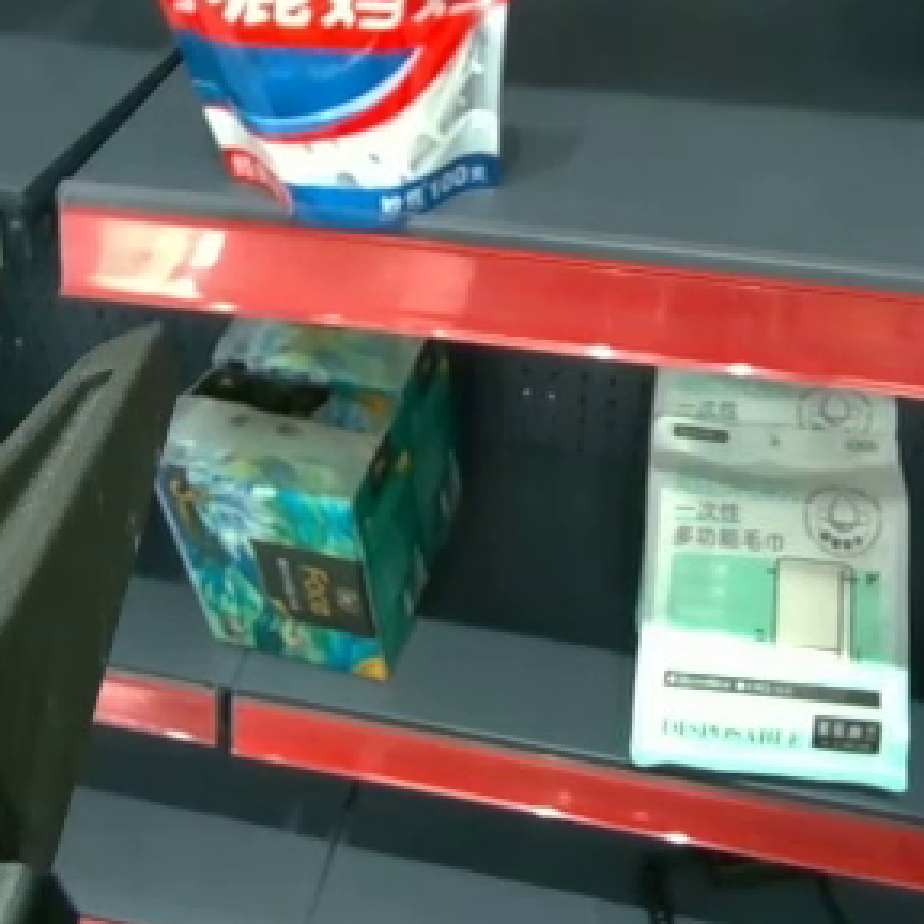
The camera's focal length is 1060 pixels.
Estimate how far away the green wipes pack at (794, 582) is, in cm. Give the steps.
Physical span ≈ 16.3 cm
Edge pixels: (642, 572), (905, 590)
Span in pixels = sqrt((905 - 642)^2 + (590 - 572)^2) = 264 px
Depth = focal length * physical span / span in pixels = 1060 * 16.3 / 264 = 65.4 cm
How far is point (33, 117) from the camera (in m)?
0.465
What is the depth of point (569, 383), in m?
0.804
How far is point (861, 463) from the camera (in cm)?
69.0
